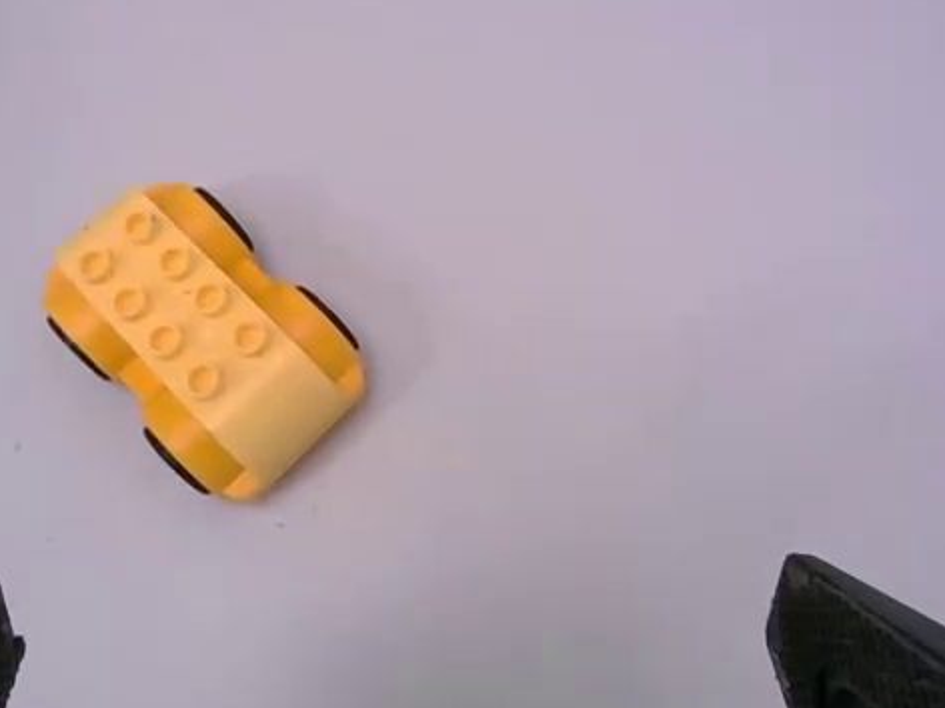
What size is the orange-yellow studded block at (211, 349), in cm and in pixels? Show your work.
Physical span ≈ 8.8 cm
Opposite edges: (88, 226), (309, 447)
Span in pixels = √((309 − 88)² + (447 − 226)²) = 313 px
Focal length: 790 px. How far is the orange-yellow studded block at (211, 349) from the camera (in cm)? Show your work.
Depth = focal length × physical span / span in pixels = 790 × 8.8 / 313 = 22.2 cm
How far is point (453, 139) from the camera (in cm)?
26.4
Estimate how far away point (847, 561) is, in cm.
20.9
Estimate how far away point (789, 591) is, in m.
0.09
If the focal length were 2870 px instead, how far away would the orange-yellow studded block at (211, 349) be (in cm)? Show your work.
Depth = focal length × physical span / span in pixels = 2870 × 8.8 / 313 = 80.7 cm
